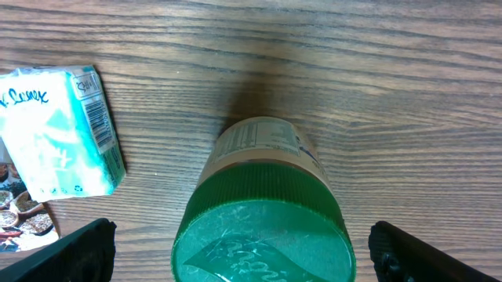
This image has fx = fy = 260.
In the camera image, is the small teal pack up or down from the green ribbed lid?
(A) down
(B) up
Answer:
B
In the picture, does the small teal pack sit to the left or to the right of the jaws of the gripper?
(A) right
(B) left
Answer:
B
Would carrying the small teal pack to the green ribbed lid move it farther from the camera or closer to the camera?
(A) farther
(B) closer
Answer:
B
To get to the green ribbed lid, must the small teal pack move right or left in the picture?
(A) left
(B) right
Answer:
B
